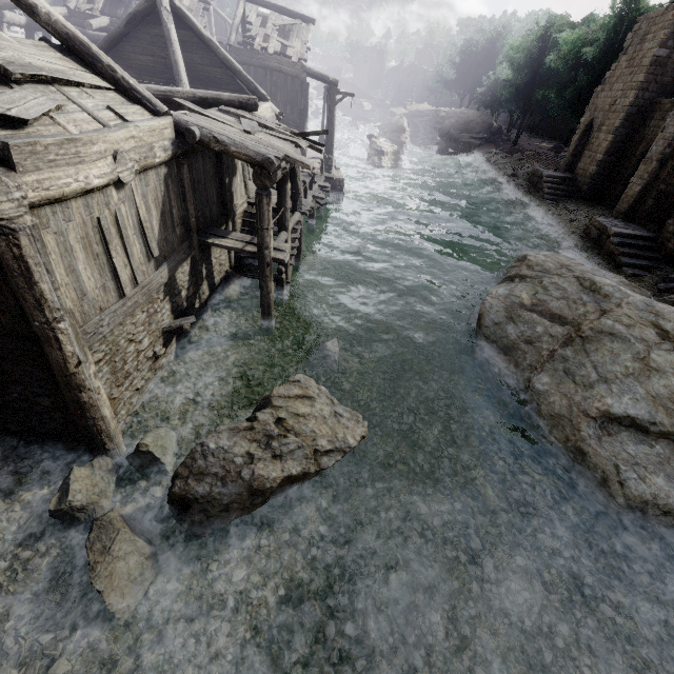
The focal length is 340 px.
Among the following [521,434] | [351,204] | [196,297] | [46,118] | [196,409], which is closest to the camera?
[46,118]

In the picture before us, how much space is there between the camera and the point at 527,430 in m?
9.28

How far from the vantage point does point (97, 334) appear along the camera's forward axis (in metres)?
6.37

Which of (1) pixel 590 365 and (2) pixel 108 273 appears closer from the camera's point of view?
(2) pixel 108 273

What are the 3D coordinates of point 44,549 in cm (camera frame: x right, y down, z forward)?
(-495, 359, 570)

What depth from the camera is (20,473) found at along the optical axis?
21.2 feet

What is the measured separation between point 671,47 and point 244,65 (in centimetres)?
2615

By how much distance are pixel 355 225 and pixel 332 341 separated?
1205 cm

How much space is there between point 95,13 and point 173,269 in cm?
2342

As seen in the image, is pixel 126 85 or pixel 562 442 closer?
pixel 126 85

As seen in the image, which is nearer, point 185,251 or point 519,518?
point 519,518

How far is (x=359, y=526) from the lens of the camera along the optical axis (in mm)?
6883

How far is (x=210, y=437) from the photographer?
616cm

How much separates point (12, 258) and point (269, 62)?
23480 millimetres

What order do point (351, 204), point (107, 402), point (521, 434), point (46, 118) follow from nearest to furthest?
point (46, 118) → point (107, 402) → point (521, 434) → point (351, 204)

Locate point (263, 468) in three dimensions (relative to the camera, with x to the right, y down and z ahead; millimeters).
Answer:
(-1314, 2354, 6051)

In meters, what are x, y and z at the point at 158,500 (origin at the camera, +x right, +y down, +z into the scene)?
(-3.47, 3.18, 6.55)

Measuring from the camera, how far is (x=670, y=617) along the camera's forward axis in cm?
621

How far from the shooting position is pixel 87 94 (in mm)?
6512

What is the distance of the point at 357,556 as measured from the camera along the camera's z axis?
6457mm

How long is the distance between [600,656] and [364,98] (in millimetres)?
94141

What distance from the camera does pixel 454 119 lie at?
47.9 metres

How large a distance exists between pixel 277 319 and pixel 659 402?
1057 centimetres
